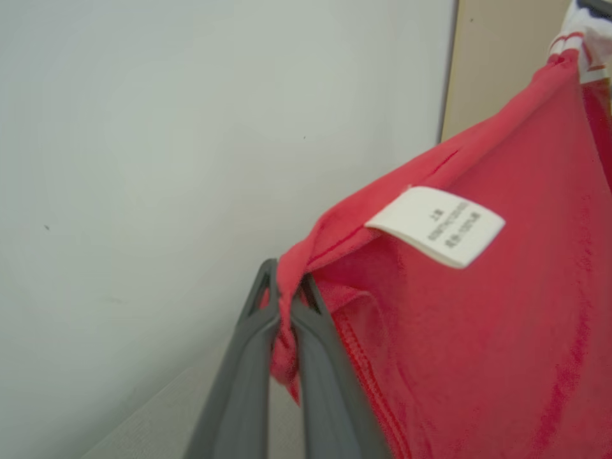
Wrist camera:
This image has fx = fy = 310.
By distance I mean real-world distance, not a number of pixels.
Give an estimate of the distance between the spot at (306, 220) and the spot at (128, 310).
~16.4 in.

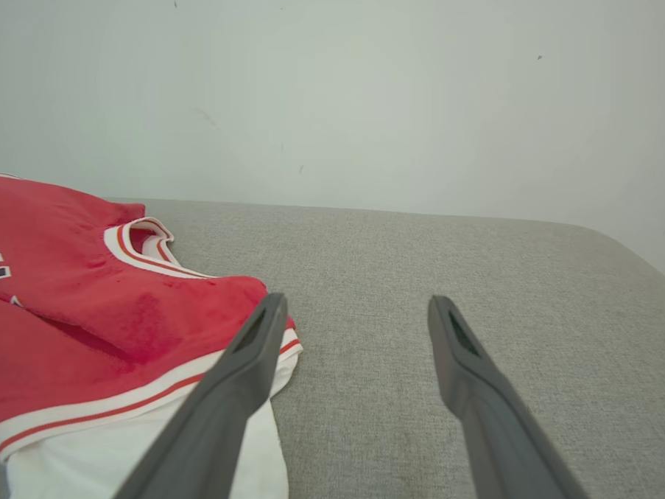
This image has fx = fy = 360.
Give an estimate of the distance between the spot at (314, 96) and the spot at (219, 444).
~23.8 in.

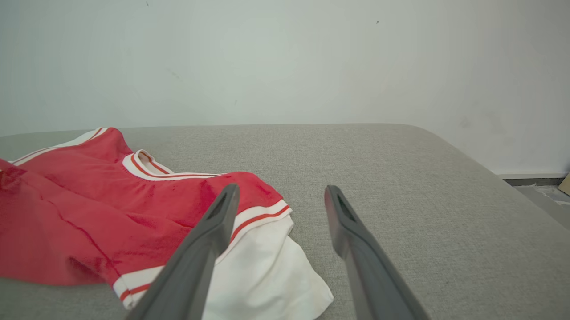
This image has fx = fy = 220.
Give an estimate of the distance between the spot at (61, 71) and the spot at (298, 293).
~32.2 in.

